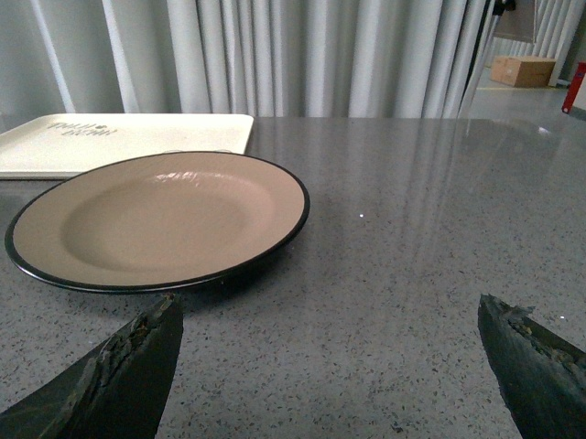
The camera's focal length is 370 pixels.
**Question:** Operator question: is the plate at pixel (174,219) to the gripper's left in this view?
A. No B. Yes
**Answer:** B

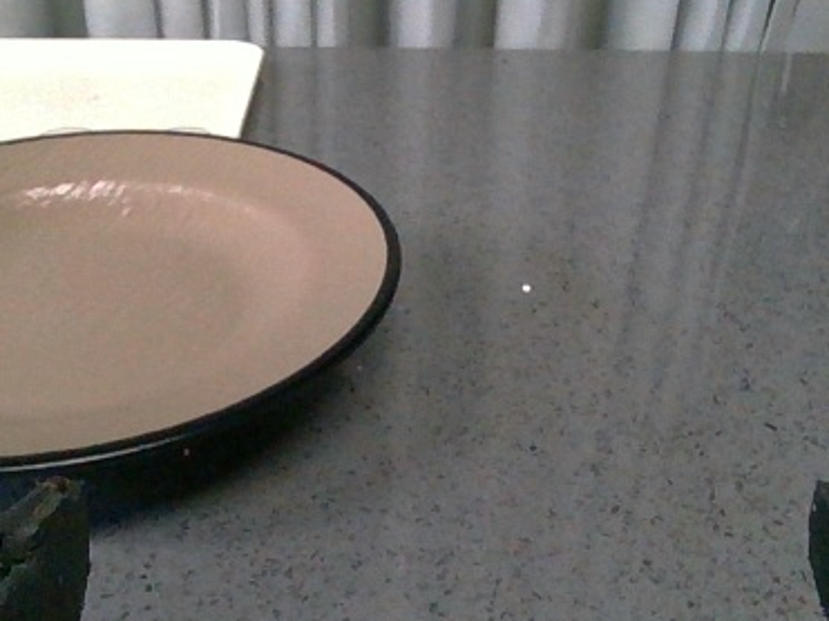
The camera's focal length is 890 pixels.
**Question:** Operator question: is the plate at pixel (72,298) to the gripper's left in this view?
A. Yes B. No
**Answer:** A

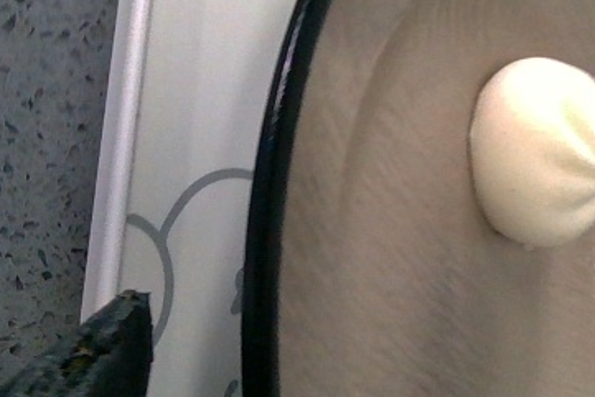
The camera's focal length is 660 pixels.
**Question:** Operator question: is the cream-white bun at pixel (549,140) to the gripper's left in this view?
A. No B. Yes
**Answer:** A

